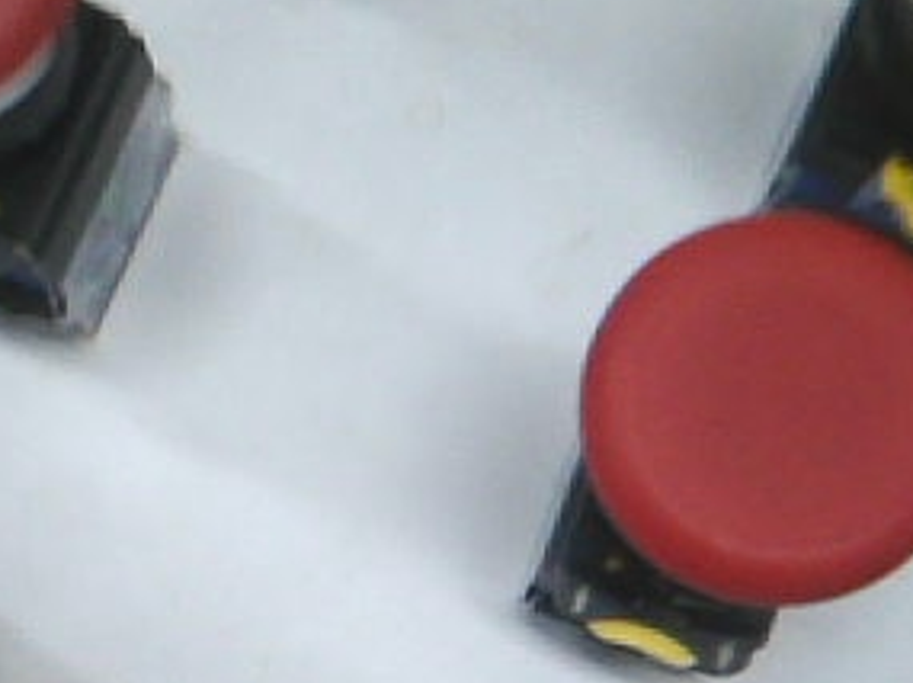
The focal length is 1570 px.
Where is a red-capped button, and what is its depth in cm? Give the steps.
Location: (780, 399)
Edges: (778, 213), (778, 604)
Size in the image = 604 - 213 = 391 px
Real size ≈ 3.8 cm
Distance from the camera = focal length * real size / size in the image = 1570 * 3.8 / 391 = 15.3 cm
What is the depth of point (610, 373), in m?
0.153
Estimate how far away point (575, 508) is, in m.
0.189
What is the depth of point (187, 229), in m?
0.233
